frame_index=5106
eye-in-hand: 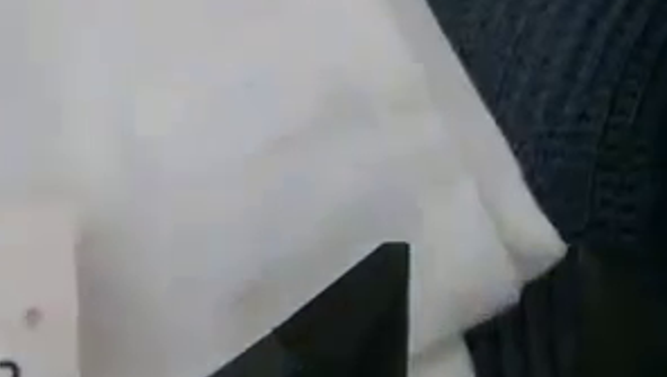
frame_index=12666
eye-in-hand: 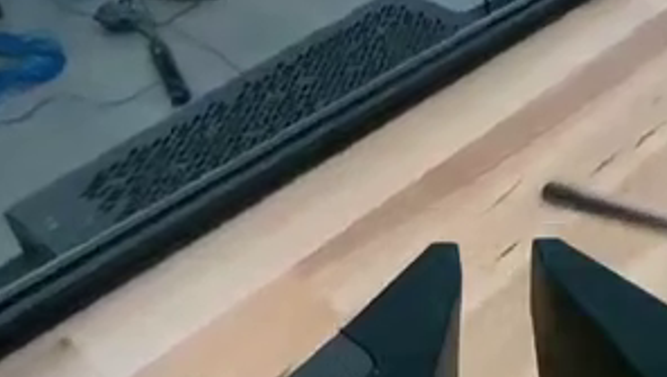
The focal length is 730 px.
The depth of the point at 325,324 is 14.4 inches.
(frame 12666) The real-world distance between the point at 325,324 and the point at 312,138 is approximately 5.0 inches.
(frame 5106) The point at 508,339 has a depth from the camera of 5.1 inches.
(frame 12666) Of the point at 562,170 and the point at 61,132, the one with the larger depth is the point at 61,132.
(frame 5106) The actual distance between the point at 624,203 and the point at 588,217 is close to 0.3 inches.
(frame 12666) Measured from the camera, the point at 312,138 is 17.5 inches away.
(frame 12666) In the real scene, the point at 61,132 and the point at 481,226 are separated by 64.4 inches, point to point.
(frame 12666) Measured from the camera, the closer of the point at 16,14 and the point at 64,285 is the point at 64,285.
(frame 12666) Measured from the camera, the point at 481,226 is 15.7 inches away.
